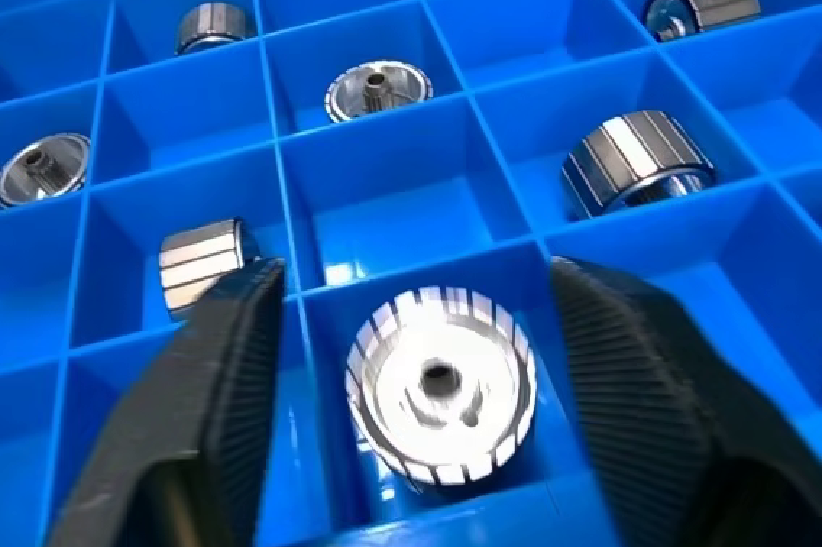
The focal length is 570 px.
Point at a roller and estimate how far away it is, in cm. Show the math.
Position in the image: (442, 385)
Edges: (440, 287), (440, 486)
Size in the image = 486 - 287 = 199 px
Real size ~ 4.1 cm
Depth = focal length * real size / size in the image = 570 * 4.1 / 199 = 11.7 cm
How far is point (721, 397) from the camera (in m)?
0.064
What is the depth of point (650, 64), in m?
0.163
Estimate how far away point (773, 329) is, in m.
0.136
